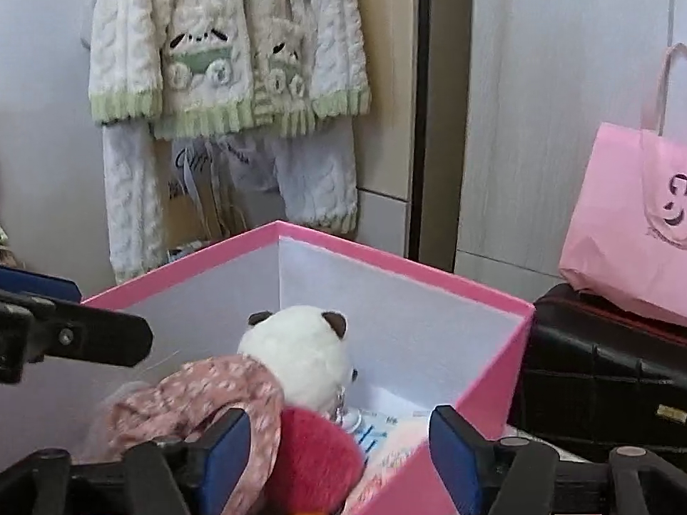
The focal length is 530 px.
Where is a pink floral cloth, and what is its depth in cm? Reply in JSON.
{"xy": [216, 386], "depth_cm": 24.5}
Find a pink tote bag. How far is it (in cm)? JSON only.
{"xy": [673, 237], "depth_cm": 66.2}
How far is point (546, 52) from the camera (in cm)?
78.1
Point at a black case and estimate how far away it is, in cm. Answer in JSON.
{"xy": [623, 379], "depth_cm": 68.3}
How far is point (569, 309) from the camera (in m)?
0.78
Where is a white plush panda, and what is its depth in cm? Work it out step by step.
Pixel: (300, 347)
Edges: (243, 334), (354, 372)
Span in pixels = √((354 − 243)² + (372 − 334)²) = 117 px
True span ≈ 7.1 cm
Distance from the camera = focal length × true span / span in pixels = 530 × 7.1 / 117 = 32.2 cm
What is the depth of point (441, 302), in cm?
33.3
